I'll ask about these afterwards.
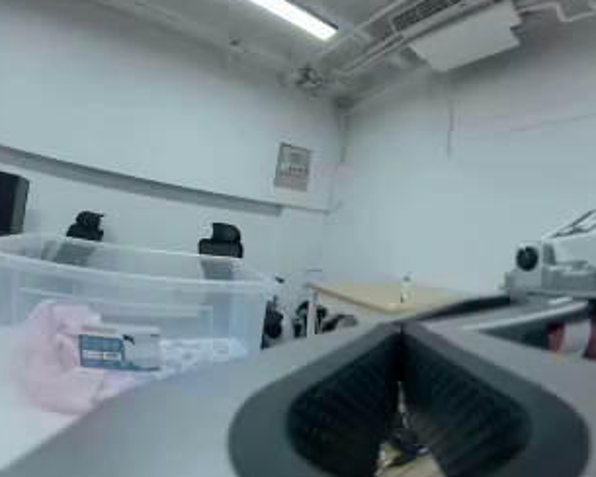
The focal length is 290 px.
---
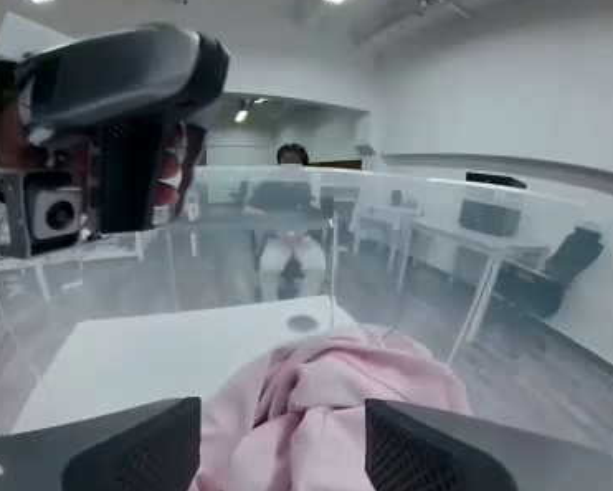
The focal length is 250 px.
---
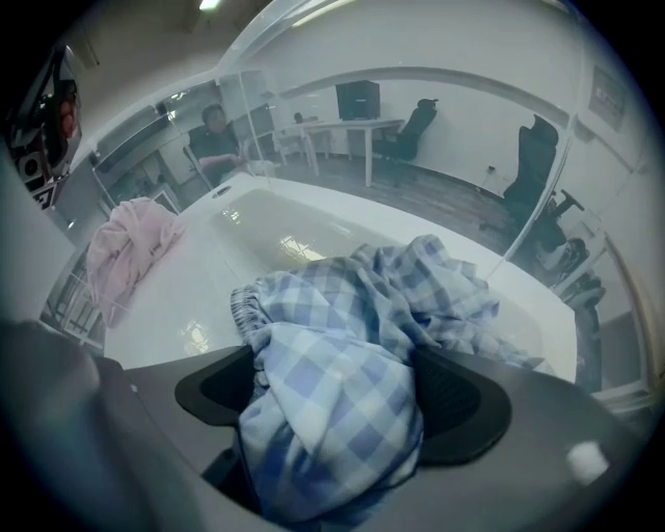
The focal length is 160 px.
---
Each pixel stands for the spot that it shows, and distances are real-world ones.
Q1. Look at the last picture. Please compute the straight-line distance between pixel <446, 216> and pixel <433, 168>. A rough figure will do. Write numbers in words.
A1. One hundred eleven centimetres.

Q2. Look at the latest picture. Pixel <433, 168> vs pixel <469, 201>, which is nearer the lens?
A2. Pixel <469, 201>.

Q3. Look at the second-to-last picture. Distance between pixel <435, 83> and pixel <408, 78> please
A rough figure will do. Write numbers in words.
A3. Fifty centimetres.

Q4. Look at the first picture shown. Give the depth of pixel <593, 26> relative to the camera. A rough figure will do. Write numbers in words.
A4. One hundred sixteen centimetres.

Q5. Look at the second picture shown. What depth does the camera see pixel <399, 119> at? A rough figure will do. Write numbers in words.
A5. Three hundred thirty-nine centimetres.

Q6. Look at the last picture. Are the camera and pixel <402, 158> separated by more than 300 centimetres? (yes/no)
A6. No.

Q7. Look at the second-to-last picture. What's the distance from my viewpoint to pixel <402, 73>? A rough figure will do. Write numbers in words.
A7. Three hundred sixteen centimetres.

